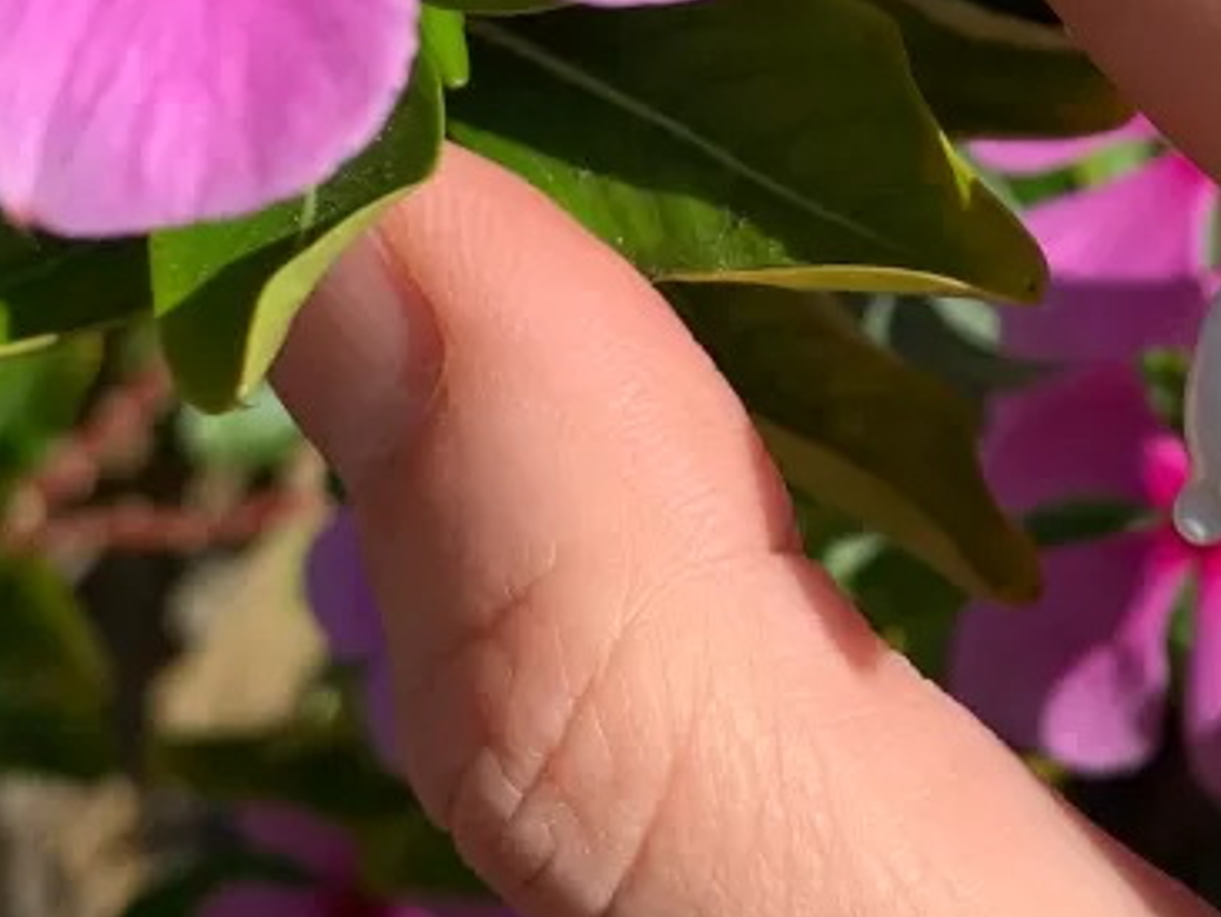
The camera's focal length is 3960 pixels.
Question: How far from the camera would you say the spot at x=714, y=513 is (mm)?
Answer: Approximately 181 mm.

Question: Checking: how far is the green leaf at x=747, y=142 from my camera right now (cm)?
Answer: Approximately 17.6 cm.

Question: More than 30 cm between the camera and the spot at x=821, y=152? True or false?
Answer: False.

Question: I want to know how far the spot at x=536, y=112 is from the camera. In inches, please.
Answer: Approximately 7.1 in.

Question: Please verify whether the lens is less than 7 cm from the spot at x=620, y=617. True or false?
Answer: False.

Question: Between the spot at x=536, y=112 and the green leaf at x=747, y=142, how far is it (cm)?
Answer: Approximately 1.1 cm.

